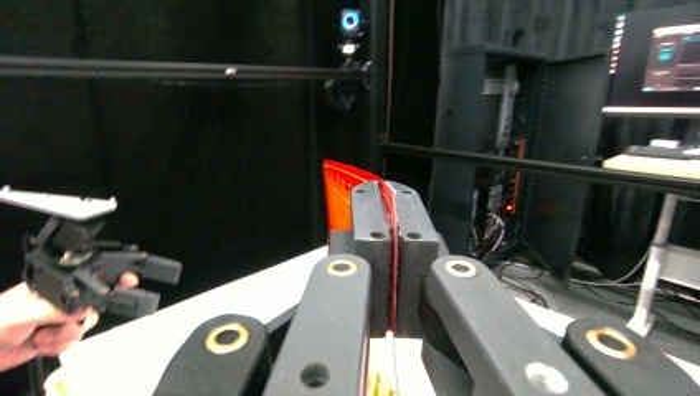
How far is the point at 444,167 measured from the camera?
5.632ft

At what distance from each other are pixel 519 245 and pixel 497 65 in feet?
3.388

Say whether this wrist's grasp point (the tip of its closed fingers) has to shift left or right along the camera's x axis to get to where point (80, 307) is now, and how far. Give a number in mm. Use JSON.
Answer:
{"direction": "left", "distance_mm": 247}

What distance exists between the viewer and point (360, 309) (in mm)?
61

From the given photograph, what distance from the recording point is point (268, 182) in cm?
150.1

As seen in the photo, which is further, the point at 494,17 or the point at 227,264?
the point at 494,17

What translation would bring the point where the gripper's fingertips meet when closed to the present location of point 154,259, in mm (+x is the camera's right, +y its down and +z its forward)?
(-238, 64, 308)

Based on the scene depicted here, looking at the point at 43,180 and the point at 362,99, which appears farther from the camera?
the point at 362,99

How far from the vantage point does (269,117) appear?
4.708 ft

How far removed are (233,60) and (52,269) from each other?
1133mm

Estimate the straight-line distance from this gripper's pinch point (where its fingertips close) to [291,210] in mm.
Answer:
1509

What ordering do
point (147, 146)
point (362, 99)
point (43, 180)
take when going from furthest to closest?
point (362, 99) > point (147, 146) > point (43, 180)

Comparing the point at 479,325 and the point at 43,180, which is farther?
the point at 43,180

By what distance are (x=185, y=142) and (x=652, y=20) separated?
5.929 feet

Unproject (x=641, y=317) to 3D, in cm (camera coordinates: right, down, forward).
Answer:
(116.3, 47.1, 141.1)

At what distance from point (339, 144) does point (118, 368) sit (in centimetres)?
132.7

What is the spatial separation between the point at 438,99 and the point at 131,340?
140.7cm

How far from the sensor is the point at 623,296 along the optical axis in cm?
171.0

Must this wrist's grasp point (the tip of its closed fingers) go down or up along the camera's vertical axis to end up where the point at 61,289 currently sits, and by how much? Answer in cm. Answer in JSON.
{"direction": "down", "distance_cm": 7.3}

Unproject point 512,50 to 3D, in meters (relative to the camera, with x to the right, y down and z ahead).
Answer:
(0.762, -0.692, 1.654)

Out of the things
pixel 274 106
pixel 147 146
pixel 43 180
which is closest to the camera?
pixel 43 180

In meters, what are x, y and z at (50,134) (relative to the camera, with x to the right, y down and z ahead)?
(-0.840, -0.182, 1.001)

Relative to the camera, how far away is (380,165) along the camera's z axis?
1699 mm

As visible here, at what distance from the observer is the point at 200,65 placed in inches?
41.86

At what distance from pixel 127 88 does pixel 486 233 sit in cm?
176.4

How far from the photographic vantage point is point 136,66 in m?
0.957

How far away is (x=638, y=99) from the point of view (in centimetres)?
142.5
